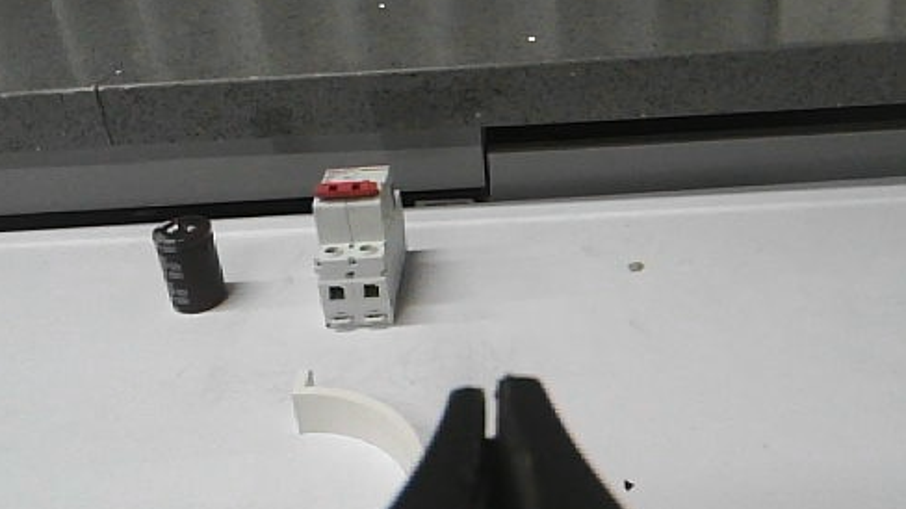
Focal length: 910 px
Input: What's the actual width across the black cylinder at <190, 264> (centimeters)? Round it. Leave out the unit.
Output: 3
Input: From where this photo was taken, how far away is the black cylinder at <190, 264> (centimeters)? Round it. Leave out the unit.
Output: 49
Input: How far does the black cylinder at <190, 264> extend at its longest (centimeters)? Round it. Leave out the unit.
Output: 5
